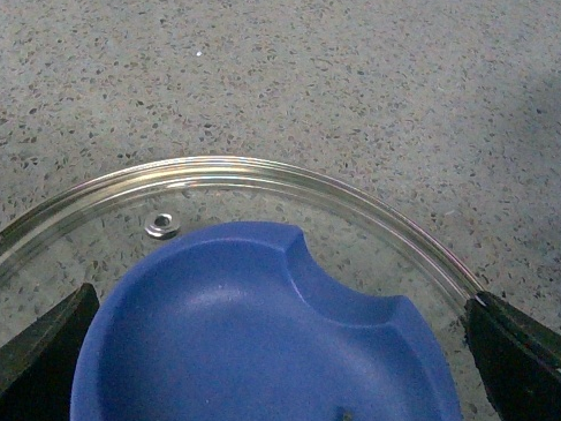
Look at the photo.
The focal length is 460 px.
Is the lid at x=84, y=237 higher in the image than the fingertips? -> Yes.
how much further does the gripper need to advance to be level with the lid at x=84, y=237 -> The lid at x=84, y=237 is 3.5 centimetres ahead.
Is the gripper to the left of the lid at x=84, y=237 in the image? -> no
